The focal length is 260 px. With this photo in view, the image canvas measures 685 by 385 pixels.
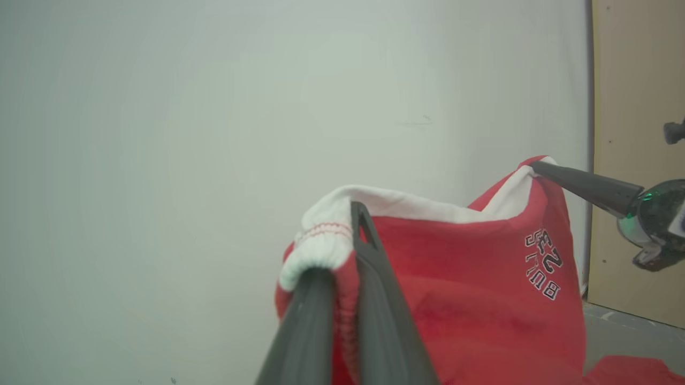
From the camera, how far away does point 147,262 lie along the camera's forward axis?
27.0cm

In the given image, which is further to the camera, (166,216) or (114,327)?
(166,216)

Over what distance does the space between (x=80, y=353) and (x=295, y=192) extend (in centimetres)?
29.1

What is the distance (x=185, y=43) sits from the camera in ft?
0.990

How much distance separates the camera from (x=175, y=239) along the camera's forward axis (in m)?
0.314

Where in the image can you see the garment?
(455,278)

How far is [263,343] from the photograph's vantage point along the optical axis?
0.340 metres

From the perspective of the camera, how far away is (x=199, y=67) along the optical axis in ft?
1.030

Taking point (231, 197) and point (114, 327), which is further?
point (231, 197)

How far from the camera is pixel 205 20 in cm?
31.0

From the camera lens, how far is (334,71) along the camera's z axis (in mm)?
401

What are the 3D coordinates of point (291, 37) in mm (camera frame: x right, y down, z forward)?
(-73, -235, 362)

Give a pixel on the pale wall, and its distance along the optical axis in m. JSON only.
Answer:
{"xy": [213, 107], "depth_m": 0.328}

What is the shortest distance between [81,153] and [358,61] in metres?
0.385

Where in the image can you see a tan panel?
(637,80)

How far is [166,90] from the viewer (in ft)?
0.987

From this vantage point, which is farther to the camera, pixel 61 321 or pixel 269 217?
pixel 269 217

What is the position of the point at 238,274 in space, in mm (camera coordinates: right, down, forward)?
(-132, 89, 327)

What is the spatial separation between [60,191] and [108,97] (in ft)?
0.371

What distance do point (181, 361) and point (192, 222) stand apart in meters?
0.159
